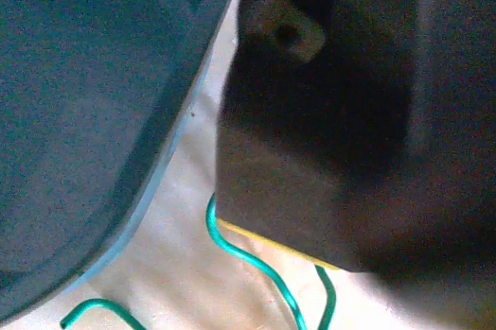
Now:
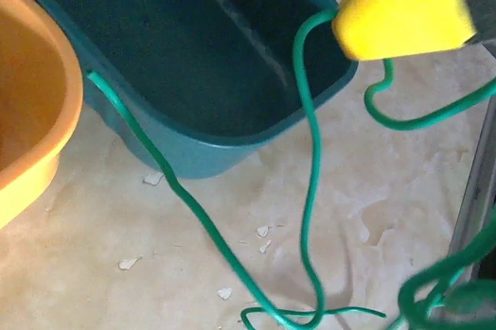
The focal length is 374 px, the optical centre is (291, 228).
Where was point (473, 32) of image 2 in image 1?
moved
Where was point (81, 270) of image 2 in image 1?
out of view
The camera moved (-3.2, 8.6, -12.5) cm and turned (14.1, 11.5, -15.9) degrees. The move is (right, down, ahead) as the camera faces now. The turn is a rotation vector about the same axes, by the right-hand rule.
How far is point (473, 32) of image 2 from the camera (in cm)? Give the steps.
Same point in image 1: it moved, so can't triangulate
Depth by eye: about 10.2 cm
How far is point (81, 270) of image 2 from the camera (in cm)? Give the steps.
Same point in image 1: out of view, so can't triangulate
Depth by eye: about 18.2 cm
